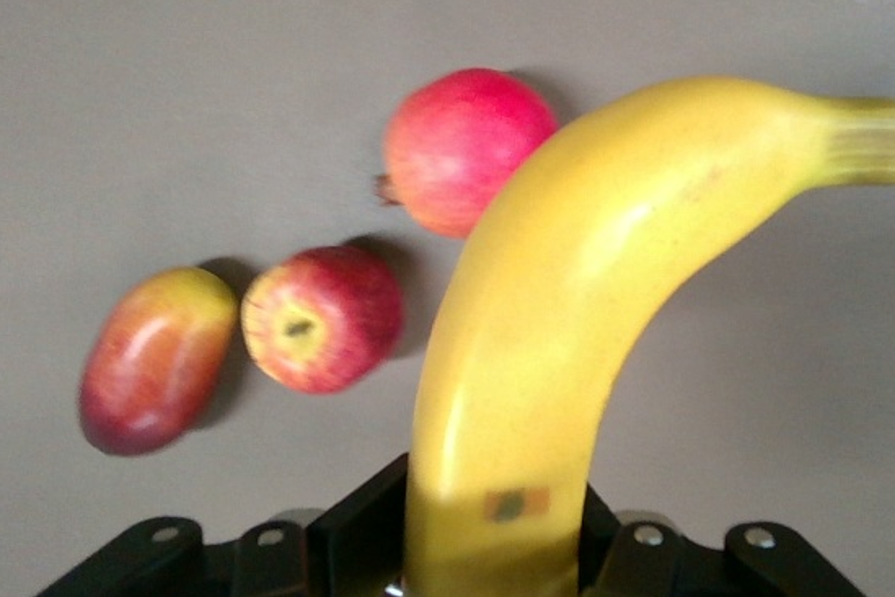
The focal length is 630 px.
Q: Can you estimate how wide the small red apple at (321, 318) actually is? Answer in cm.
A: about 7.6 cm
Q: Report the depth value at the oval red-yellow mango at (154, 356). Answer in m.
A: about 0.321 m
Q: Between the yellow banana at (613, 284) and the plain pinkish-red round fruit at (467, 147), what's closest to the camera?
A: the yellow banana
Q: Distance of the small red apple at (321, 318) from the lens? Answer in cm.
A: about 28.3 cm
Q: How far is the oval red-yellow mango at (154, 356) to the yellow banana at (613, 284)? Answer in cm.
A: about 29.9 cm
